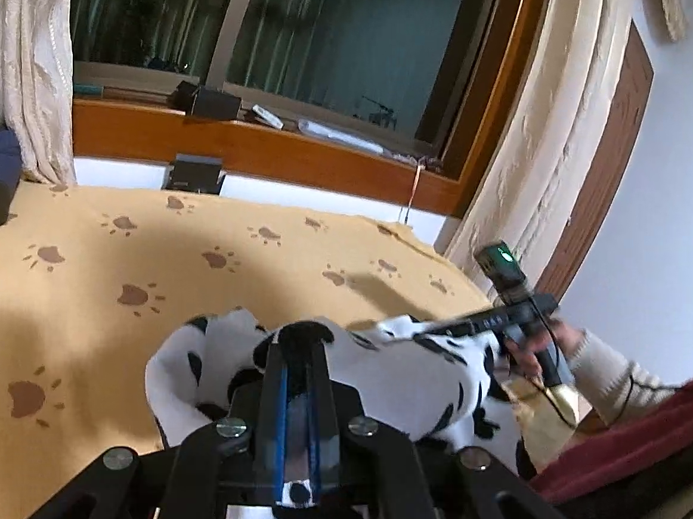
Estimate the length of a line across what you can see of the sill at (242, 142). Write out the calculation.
Real span ≈ 10.8 cm
Opposite edges: (238, 173), (246, 122)
Apparent span = sqrt((246 - 238)^2 + (173 - 122)^2) = 52 px
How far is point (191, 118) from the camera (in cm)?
65.5
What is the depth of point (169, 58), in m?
0.696
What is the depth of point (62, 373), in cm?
28.5
